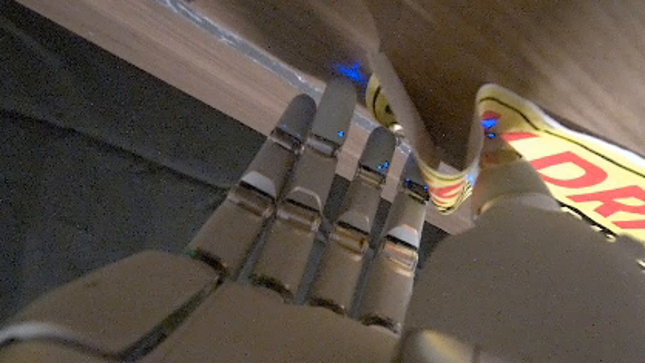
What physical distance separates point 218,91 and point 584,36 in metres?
0.303

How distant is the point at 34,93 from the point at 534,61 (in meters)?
0.459

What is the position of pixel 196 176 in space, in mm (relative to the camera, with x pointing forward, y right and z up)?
(426, -148, 2)

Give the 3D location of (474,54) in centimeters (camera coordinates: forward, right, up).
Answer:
(8.9, 3.9, 2.9)

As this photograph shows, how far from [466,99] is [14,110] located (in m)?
0.447

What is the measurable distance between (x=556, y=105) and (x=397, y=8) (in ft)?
0.156

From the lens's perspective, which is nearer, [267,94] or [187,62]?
[267,94]

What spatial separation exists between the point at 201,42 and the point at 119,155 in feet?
0.823

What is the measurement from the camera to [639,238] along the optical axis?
0.134 metres

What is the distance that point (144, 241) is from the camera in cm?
41.3

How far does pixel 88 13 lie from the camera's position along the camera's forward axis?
28.0 centimetres

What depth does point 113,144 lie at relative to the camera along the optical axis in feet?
1.324

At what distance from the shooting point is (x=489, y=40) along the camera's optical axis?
0.082 metres

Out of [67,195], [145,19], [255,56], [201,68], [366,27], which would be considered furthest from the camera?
[67,195]

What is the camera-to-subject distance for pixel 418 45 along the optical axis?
9.9cm

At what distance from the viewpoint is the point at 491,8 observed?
73mm

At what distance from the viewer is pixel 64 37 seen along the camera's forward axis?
0.393 metres

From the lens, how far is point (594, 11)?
60 mm

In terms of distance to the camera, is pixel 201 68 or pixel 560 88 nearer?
pixel 560 88

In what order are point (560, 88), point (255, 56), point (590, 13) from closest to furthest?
point (590, 13)
point (560, 88)
point (255, 56)

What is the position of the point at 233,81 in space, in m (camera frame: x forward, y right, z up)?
(0.260, -0.062, 0.064)

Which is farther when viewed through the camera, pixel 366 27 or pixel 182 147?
pixel 182 147

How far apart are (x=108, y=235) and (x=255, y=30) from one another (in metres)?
0.346
